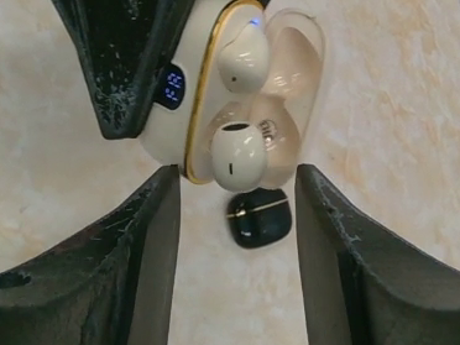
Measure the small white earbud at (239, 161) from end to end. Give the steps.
True span ≈ 1.8 cm
Opposite edges: (235, 123), (242, 190)
Span in the image = √((242 - 235)² + (190 - 123)²) = 67 px
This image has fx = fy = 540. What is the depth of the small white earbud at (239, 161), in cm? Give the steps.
Distance from the camera = focal length × true span / span in the image = 540 × 1.8 / 67 = 14.5 cm
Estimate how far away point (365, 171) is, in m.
0.502
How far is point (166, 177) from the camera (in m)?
0.127
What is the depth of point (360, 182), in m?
0.495
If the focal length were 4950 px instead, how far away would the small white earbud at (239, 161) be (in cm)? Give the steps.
Distance from the camera = focal length × true span / span in the image = 4950 × 1.8 / 67 = 133.0 cm
